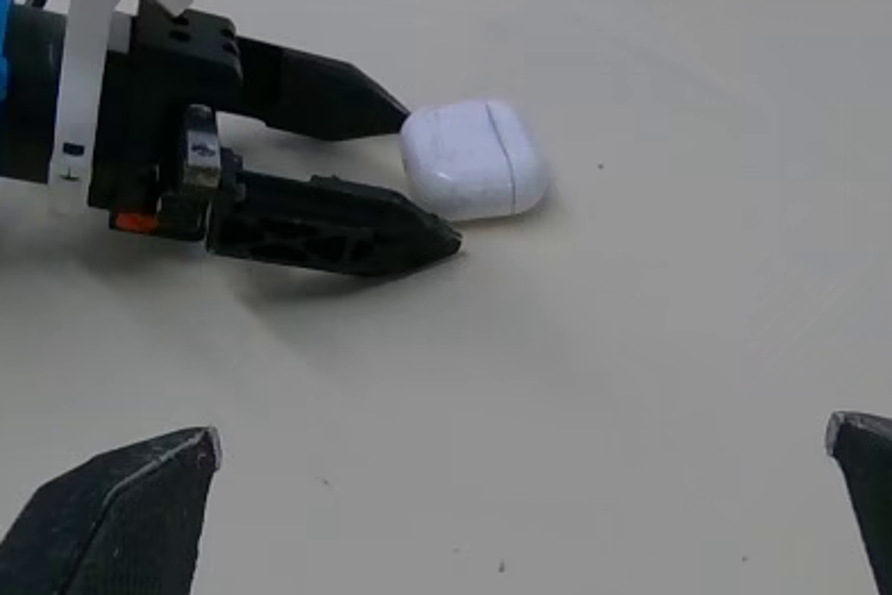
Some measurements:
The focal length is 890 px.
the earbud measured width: 4 cm
